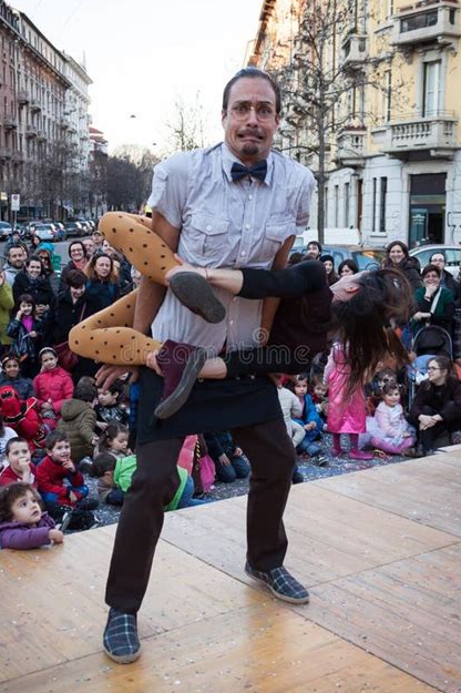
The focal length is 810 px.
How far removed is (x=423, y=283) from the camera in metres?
9.03

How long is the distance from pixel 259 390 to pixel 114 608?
995 millimetres

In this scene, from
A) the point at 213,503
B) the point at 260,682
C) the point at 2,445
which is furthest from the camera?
the point at 2,445

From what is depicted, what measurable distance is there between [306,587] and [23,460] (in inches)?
103

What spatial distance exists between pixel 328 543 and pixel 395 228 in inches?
1091

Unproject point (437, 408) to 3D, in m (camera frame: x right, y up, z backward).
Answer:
(1.97, -0.59, -7.77)

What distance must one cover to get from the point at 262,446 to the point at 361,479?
213 centimetres

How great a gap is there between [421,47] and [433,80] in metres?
1.26

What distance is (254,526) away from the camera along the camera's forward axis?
3524 mm

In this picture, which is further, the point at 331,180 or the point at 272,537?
the point at 331,180

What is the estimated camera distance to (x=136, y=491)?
9.74 ft

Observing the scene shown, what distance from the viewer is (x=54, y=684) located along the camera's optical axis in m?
2.81

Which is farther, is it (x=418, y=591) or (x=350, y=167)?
(x=350, y=167)

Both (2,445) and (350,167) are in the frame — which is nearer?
(2,445)

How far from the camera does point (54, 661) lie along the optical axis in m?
2.96

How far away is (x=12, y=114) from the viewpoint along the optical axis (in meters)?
77.5

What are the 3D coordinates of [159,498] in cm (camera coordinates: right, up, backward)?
(-26, -56, -298)

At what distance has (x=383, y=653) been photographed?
3055mm

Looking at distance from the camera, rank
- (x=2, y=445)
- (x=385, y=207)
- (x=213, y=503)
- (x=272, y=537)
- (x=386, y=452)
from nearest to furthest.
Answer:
1. (x=272, y=537)
2. (x=213, y=503)
3. (x=2, y=445)
4. (x=386, y=452)
5. (x=385, y=207)

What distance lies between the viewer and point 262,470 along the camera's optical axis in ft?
11.0

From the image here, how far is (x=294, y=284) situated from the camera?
2982mm

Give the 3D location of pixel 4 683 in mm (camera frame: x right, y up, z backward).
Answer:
(-784, -1171, -2815)

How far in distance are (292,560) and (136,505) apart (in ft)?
3.98
